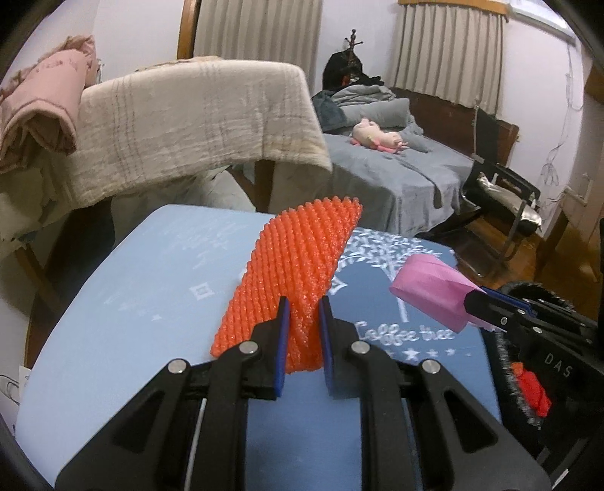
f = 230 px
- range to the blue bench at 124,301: 22.2 centimeters
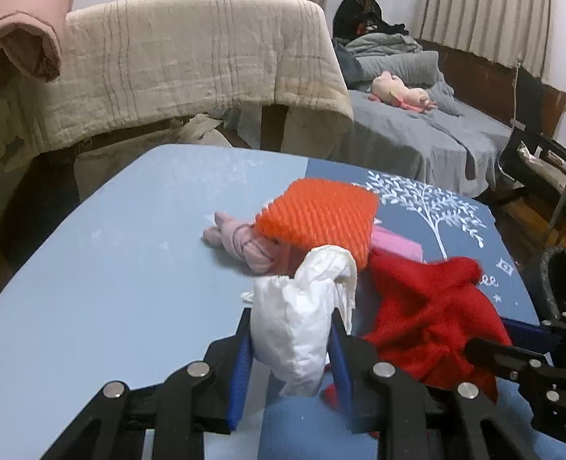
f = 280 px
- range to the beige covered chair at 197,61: 46.9 centimeters
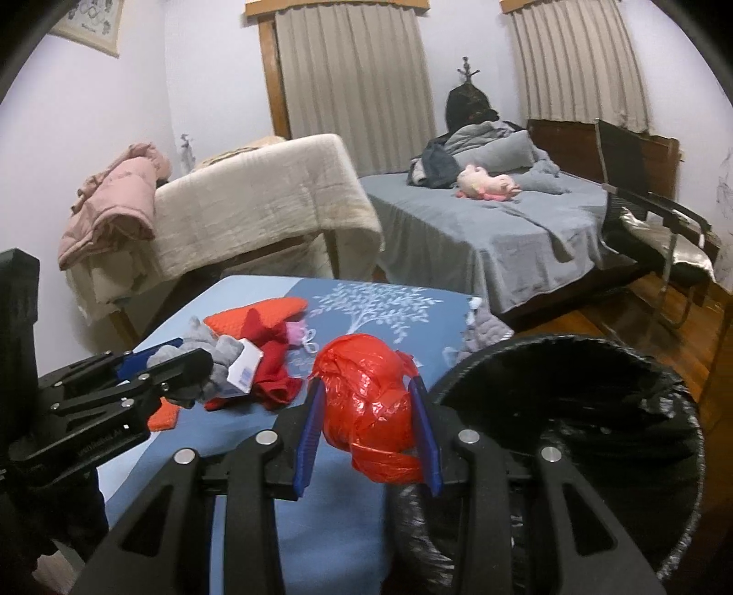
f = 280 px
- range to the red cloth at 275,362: 31.7 centimeters
